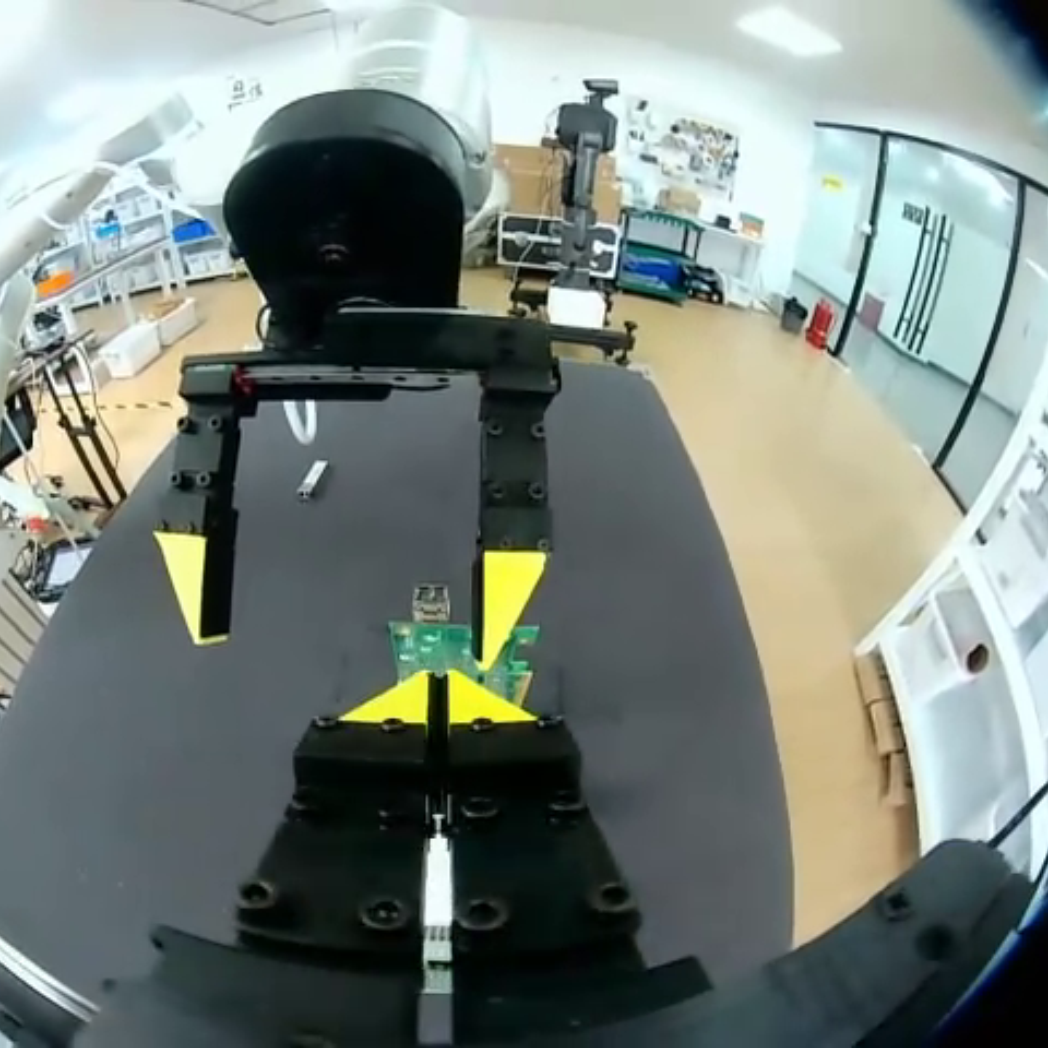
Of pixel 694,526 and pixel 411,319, pixel 694,526 is lower.
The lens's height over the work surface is 0.315 metres.
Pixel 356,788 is 0.230 metres above the work surface.
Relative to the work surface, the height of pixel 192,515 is 0.220 metres.
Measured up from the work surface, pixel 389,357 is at 0.249 metres.
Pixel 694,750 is 0.000 metres above the work surface.
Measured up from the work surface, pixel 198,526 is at 0.218 metres.
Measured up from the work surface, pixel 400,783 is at 0.231 metres.
